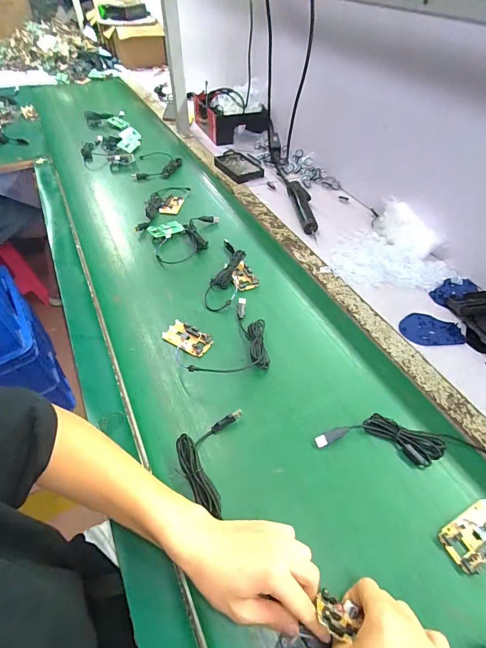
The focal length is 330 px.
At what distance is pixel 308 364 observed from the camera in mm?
547

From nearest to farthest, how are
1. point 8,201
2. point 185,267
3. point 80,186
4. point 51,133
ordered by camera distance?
point 185,267
point 80,186
point 8,201
point 51,133

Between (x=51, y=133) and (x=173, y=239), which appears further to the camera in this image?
(x=51, y=133)

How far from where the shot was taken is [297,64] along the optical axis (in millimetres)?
1024

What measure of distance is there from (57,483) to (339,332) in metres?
0.465

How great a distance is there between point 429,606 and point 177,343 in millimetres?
456

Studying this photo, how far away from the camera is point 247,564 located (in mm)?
306

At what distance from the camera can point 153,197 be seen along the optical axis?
2.806 feet

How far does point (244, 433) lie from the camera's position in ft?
1.521

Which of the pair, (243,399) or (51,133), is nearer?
(243,399)

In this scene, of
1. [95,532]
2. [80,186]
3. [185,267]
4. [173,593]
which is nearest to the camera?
[173,593]

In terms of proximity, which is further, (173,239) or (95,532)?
(173,239)

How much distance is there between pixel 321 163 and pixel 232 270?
753 millimetres

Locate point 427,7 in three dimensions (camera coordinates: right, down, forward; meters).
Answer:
(0.365, -0.627, 0.650)

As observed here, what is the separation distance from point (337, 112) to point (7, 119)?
51.89 inches

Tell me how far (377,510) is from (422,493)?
0.212ft

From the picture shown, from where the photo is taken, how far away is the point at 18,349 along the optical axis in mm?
998

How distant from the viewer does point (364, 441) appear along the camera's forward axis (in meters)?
0.453

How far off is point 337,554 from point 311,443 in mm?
126

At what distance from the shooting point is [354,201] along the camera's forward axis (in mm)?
911

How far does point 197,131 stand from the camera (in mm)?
1290

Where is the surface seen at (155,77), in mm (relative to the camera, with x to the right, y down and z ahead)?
(-499, -1404, 1868)

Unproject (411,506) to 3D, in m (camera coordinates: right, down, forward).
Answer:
(0.210, 0.227, 0.409)
